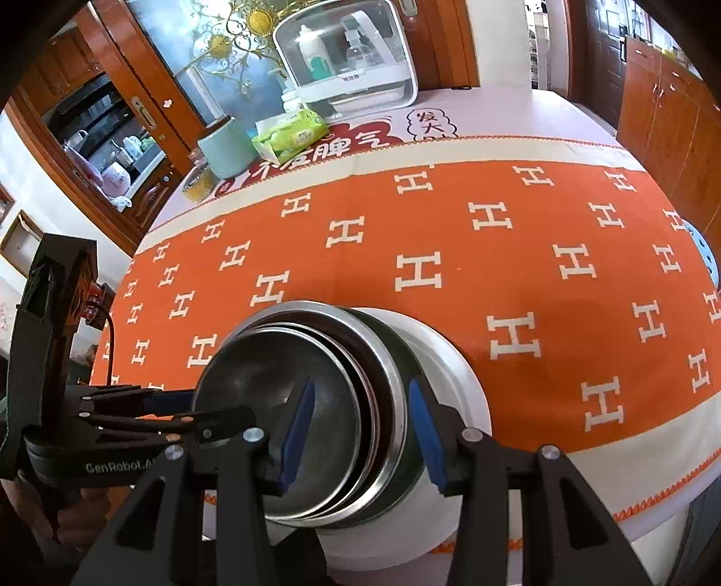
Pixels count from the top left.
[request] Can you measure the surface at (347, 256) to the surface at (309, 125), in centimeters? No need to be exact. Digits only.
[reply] 35
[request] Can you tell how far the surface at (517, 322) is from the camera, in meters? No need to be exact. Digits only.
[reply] 0.22
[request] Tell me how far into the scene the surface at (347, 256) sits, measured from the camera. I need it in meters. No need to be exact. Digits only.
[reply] 0.30
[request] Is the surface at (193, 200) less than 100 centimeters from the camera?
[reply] yes
